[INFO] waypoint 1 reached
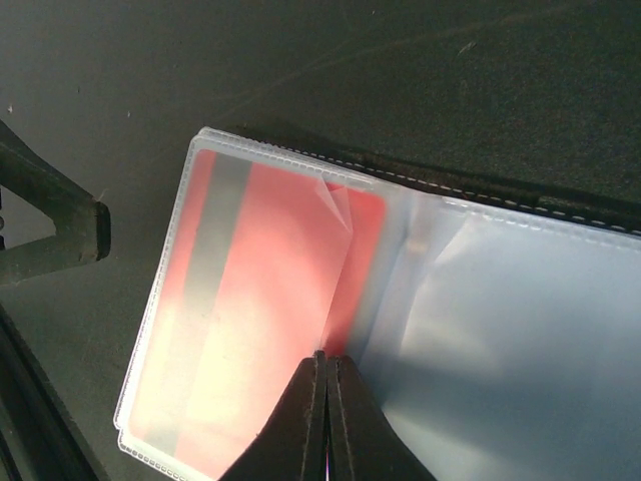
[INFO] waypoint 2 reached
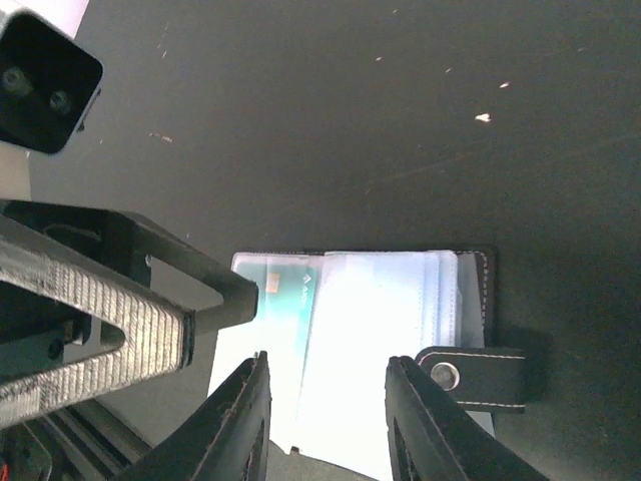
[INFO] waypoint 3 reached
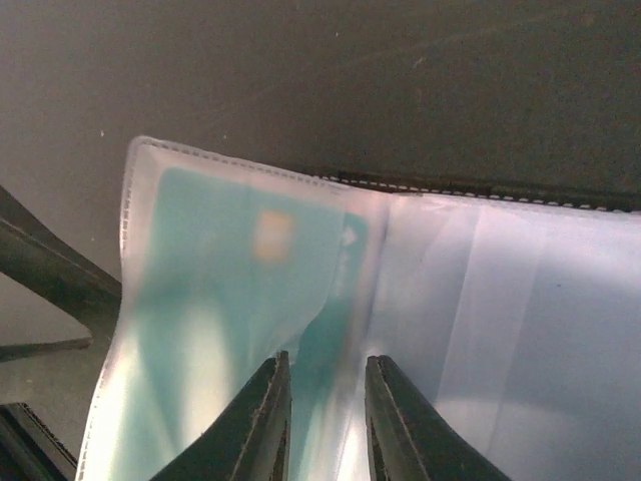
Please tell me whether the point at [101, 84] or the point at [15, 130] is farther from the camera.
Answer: point at [15, 130]
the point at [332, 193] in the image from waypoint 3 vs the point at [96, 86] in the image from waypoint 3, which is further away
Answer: point at [96, 86] in the image from waypoint 3
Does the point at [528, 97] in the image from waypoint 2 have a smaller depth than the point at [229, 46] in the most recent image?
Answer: no
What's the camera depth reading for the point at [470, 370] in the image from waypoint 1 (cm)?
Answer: 7.9
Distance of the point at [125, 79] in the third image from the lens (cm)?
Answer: 17.7
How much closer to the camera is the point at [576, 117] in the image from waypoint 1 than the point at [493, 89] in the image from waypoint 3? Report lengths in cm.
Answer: 2.1
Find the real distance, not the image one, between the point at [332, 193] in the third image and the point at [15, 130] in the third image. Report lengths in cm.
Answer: 22.2
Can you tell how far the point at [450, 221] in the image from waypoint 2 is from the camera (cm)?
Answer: 18.1
